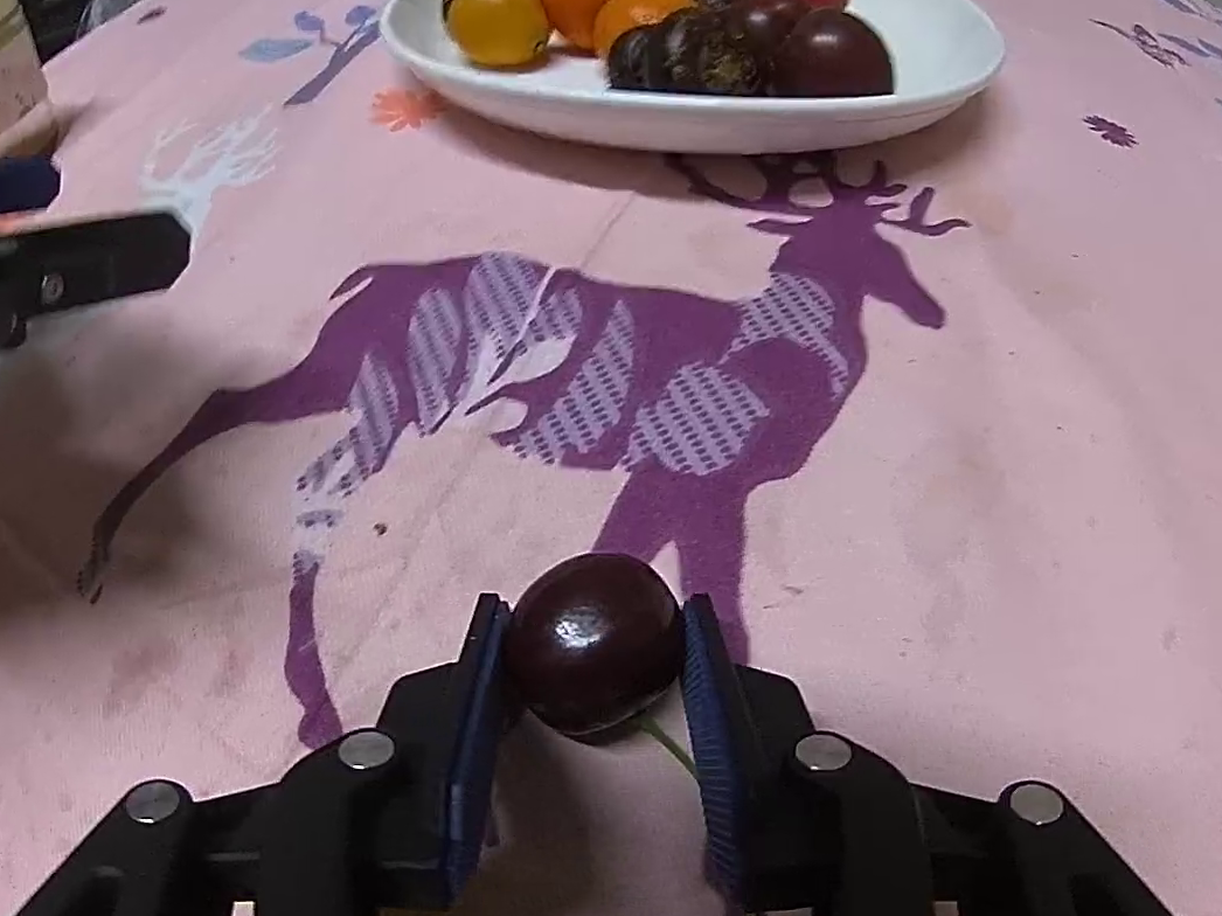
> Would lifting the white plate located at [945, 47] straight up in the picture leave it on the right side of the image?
yes
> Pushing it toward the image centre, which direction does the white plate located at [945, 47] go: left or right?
left
